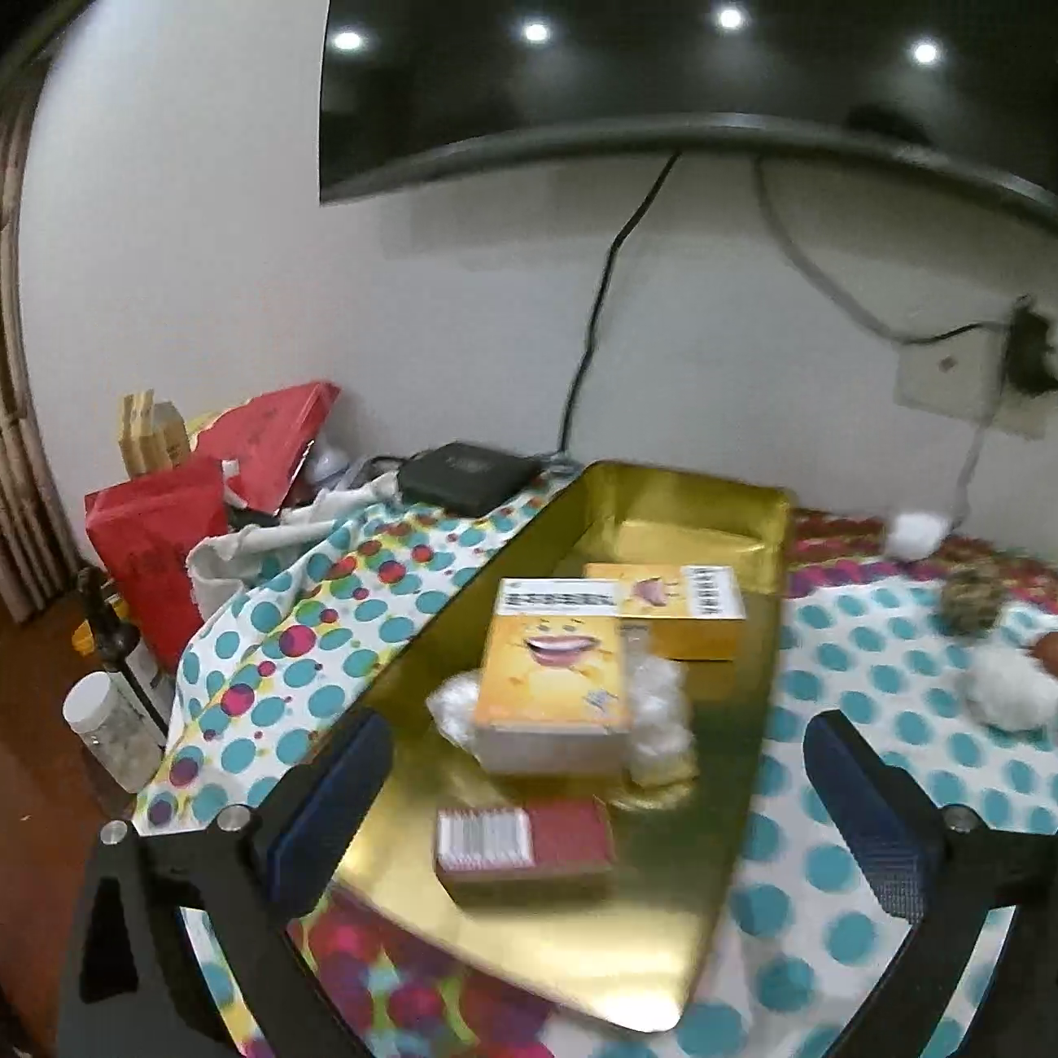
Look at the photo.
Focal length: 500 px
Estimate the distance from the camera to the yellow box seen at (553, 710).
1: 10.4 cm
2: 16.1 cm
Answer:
2
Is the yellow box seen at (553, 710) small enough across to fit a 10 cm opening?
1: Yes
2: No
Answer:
1
